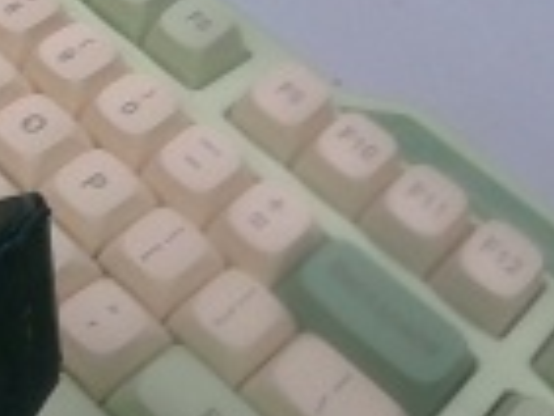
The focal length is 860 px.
Along the camera's viewing axis, point (292, 347) is 152 mm out.
Point (504, 363) and point (100, 296) are 78 mm apart.
Point (100, 296) appears at a camera distance of 152 mm.
Seen from the camera, point (438, 84) lies at a depth of 265 mm.
The z-distance from the camera to point (485, 366) is 163 mm.
The z-distance from the camera to point (111, 398) is 143 mm.
